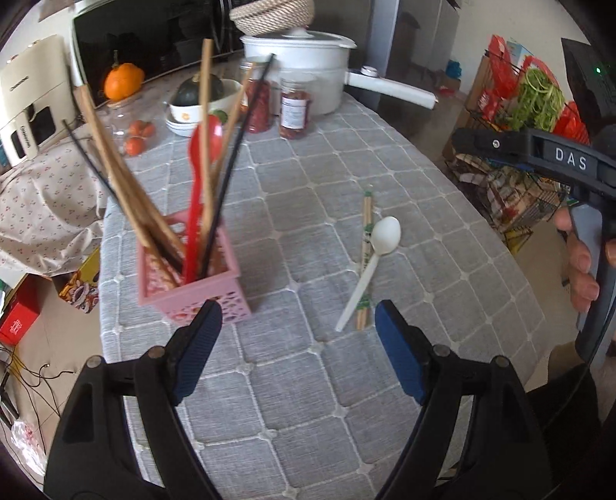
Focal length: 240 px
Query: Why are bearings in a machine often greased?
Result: Grease reduces friction and wear between the moving parts.
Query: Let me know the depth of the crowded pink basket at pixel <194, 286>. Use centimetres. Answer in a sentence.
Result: The photo places the crowded pink basket at pixel <194, 286> at a depth of 14.5cm.
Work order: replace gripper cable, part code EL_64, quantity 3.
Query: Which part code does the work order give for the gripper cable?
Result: EL_64
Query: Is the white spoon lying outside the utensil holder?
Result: Yes, it is.
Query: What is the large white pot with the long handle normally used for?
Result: It is normally used for cooking food.
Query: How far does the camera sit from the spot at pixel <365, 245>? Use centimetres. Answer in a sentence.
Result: Seen from the camera, the spot at pixel <365, 245> lies at a depth of 27.9cm.
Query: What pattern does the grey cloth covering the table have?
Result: A grid of squares
